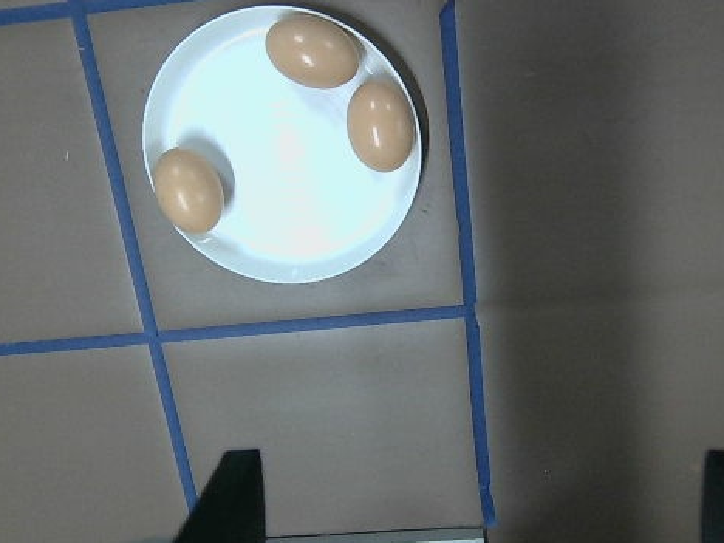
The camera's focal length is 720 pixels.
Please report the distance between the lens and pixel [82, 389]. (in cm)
56.9 cm

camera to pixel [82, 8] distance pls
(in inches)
18.4 in

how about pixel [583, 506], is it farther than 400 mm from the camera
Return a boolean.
True

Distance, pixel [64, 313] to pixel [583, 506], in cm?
42.3 cm

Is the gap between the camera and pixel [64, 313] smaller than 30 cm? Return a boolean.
False

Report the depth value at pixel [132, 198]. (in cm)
51.1 cm

